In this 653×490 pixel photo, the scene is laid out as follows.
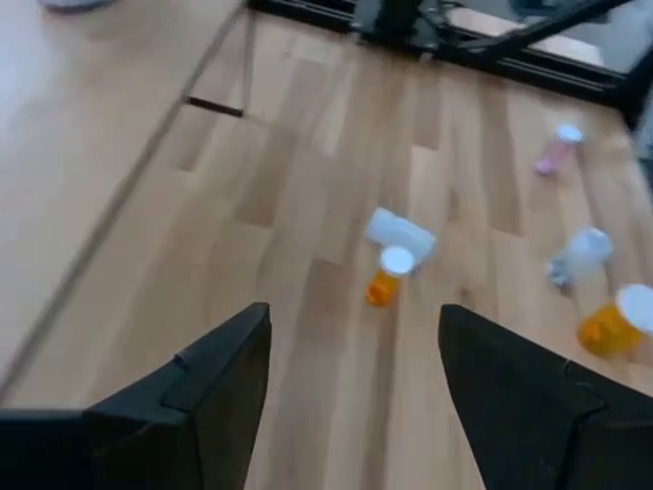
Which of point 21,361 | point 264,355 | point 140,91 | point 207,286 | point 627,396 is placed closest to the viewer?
point 627,396

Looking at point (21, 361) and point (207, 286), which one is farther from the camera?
point (207, 286)

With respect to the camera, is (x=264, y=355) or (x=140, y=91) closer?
(x=264, y=355)

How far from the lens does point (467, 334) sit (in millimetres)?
89

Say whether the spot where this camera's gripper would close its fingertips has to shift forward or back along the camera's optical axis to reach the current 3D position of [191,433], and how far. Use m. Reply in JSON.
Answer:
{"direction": "back", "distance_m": 0.053}

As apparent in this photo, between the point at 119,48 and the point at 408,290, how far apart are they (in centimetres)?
30.0

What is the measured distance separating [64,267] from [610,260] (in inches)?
20.18

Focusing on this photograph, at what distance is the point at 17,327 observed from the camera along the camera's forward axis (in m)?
0.184

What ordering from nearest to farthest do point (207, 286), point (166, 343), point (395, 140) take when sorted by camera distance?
point (166, 343), point (207, 286), point (395, 140)

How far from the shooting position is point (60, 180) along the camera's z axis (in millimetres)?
229

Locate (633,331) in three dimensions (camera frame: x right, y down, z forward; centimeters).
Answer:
(25.4, 7.2, 36.3)

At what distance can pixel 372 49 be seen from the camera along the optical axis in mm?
632

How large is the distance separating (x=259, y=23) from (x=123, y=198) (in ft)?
1.556

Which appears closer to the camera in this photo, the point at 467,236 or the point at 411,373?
the point at 411,373

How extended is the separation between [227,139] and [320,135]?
10.5 cm

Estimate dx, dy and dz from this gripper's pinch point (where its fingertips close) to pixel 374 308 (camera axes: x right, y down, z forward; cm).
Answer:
(3.3, 3.6, 28.3)

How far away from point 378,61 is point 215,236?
370 mm

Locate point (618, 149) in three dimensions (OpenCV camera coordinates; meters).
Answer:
(0.401, -0.132, 0.604)

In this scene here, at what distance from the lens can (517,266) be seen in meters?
0.451

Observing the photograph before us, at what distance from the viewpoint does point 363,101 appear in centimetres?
56.1

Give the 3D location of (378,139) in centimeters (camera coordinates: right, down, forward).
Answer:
(6.2, -12.5, 52.4)

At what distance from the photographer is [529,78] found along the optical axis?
2.136ft

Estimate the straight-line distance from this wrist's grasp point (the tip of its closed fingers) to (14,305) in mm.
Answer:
166

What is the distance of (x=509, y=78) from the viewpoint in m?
0.655

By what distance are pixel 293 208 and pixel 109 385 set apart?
0.223 metres

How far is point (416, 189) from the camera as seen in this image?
487 millimetres

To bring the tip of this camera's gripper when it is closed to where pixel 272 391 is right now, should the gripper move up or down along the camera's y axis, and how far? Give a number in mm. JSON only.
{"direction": "down", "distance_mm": 92}
